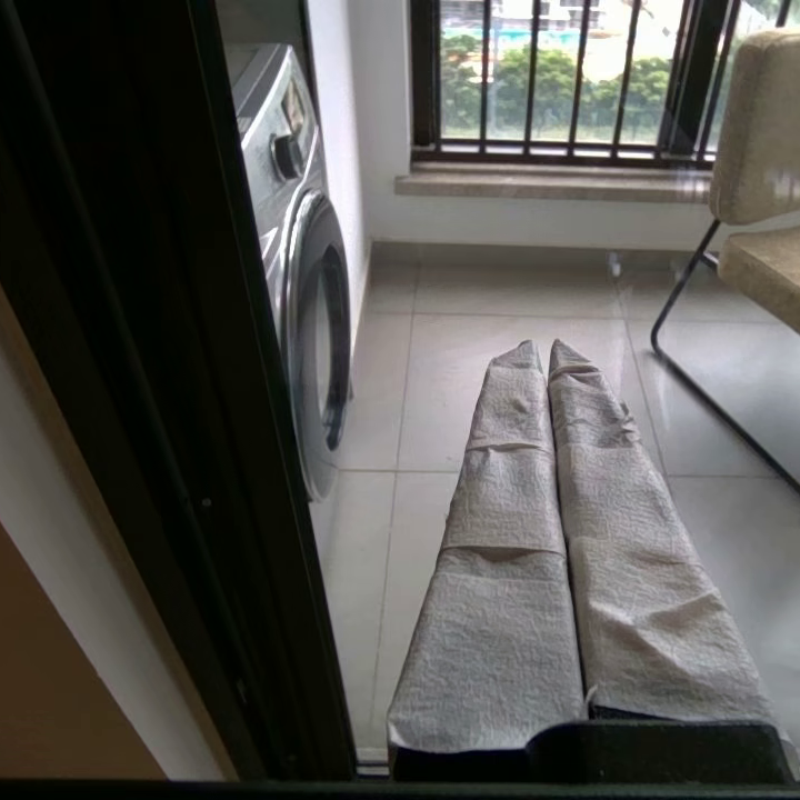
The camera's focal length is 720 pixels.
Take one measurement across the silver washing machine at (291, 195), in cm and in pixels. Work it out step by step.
Actual size ≈ 61.4 cm
Opposite edges: (262, 44), (339, 445)
Size in pixels = √((339 − 262)² + (445 − 44)²) = 408 px
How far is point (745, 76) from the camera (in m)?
1.405
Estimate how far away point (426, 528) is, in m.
1.430
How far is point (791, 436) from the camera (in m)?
1.650
